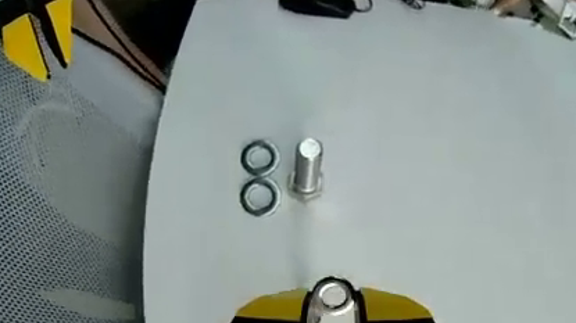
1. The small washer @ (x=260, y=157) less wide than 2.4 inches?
Yep.
